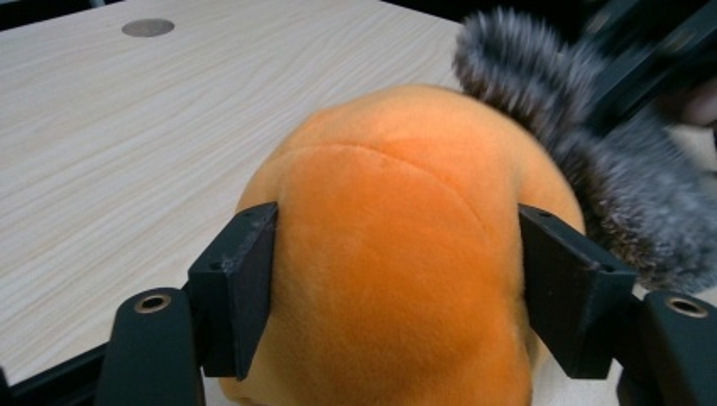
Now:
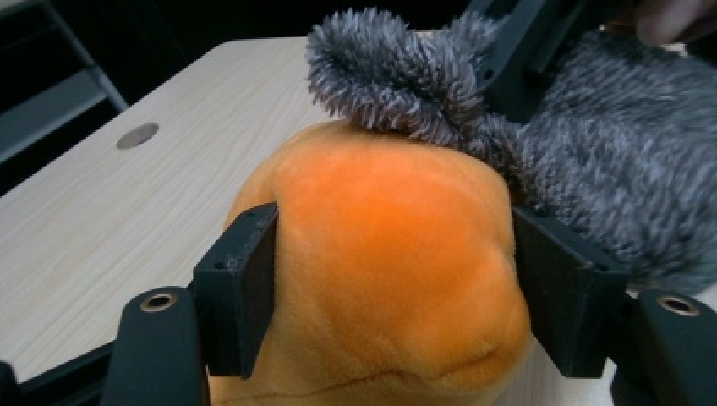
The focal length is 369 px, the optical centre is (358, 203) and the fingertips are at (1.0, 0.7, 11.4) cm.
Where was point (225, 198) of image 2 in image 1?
[248, 115]
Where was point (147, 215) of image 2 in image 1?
[155, 108]
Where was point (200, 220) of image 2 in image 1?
[217, 129]
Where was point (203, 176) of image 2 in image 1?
[225, 88]
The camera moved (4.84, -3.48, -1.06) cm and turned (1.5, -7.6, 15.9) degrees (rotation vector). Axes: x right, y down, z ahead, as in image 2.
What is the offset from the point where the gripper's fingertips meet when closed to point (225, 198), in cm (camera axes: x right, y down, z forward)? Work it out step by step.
Match in image 1: (248, 115)
Lens distortion: small
With the camera's turn undone = (248, 115) rotated by (-1.5, 7.6, -15.9) degrees = (282, 153)
Disparity in x = 282 - 225 = 57 px
Pixels from centre = 282 - 358 = -76 px
Depth = (focal length * move right - pixels from centre * move ahead) / disparity = (369 * 4.84 - (-76) * (-1.06)) / 57 = (1785.96 - 80.56) / 57 = 1705.4 / 57 = 29.9 cm
Right of the camera = (x - centre x) * depth / focal length = (225 - 358) * 29.9 / 369 = -10.8 cm
Down from the camera = (y - centre y) * depth / focal length = (198 - 203) * 29.9 / 369 = -0.4 cm
From the fingertips = (right, down, depth) - fingertips = (-10.8, -0.4, 29.9) - (1.0, 0.7, 11.4) = (-11.8, -1.1, 18.5) cm
Is that point where the fingertips would close? no
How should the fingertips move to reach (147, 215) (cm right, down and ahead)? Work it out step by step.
Match in image 1: (155, 108)
Lens distortion: small
With the camera's turn undone = (155, 108) rotated by (-1.5, 7.6, -15.9) degrees = (200, 172)
Disparity in x = 200 - 147 = 53 px
Pixels from centre = 200 - 358 = -158 px
Depth = (focal length * move right - pixels from centre * move ahead) / disparity = (369 * 4.84 - (-158) * (-1.06)) / 53 = (1785.96 - 167.48) / 53 = 1618.48 / 53 = 30.5 cm
Right of the camera ~ -17.6 cm
Down from the camera ~ 1.0 cm
From the fingertips = (right, down, depth) - fingertips = (-17.6, 1.0, 30.5) - (1.0, 0.7, 11.4) = (-18.6, 0.3, 19.1) cm
Is that point where the fingertips would close? no
